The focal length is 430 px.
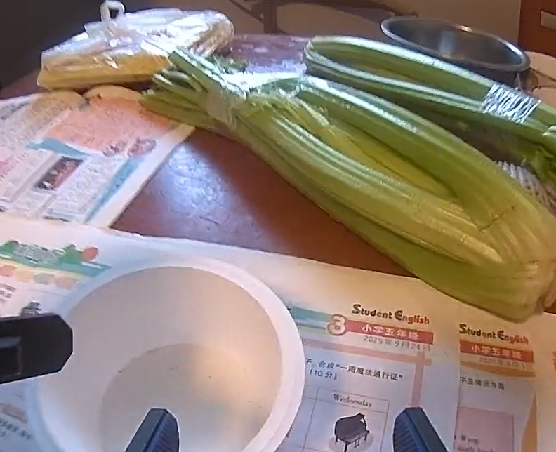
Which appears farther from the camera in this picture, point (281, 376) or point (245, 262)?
point (245, 262)

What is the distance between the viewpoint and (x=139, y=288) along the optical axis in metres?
0.18

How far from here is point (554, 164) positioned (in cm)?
23.6

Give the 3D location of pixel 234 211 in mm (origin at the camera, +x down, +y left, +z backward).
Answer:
(-10, 29, -293)

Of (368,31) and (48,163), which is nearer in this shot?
(48,163)

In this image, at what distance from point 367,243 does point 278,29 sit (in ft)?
3.68

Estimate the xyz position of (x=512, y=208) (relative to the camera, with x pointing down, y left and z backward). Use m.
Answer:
(-0.013, -0.117, -0.195)

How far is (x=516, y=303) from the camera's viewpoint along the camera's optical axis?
0.645ft

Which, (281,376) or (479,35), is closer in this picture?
(281,376)

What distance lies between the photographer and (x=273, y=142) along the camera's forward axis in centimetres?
28.9

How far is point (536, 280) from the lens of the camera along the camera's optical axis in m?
0.19

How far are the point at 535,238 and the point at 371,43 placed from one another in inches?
10.64

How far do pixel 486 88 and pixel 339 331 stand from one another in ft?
0.69

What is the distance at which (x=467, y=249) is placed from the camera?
207mm

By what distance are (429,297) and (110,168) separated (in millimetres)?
270

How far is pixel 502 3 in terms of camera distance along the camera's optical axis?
38.68 inches

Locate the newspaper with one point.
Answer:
[504, 376]

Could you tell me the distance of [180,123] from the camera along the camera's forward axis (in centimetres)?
39.5
